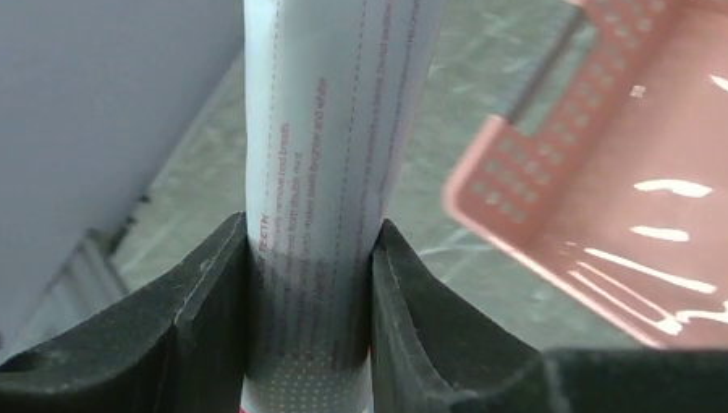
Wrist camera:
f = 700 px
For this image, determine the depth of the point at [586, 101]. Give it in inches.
17.5 in.
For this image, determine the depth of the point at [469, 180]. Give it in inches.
16.3 in.
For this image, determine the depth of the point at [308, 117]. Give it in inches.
4.4 in.
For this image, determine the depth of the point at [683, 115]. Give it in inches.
17.0 in.
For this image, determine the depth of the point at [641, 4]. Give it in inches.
17.0 in.
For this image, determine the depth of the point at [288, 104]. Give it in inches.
4.3 in.
